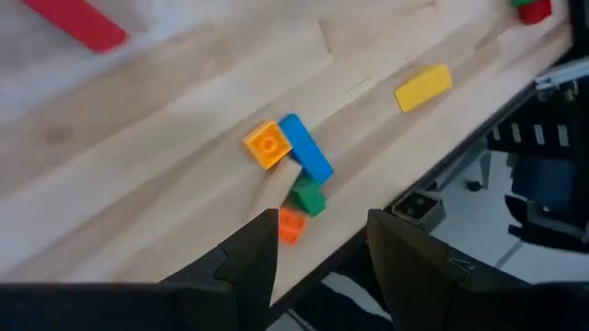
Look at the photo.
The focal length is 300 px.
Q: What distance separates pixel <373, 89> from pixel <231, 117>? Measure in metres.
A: 0.163 m
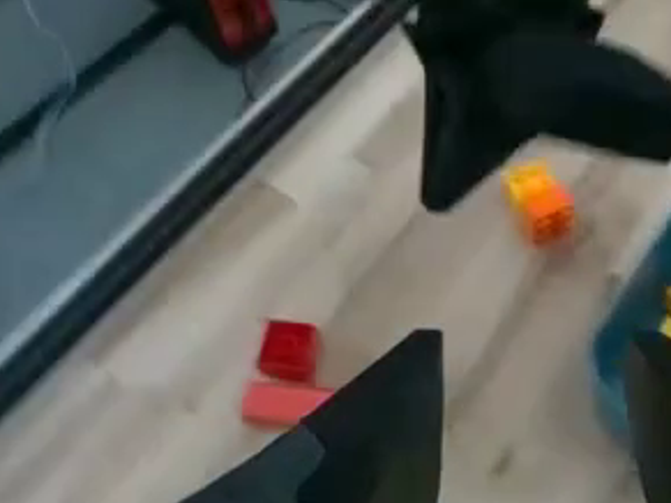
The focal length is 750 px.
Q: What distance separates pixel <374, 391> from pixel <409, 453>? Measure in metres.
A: 0.009 m
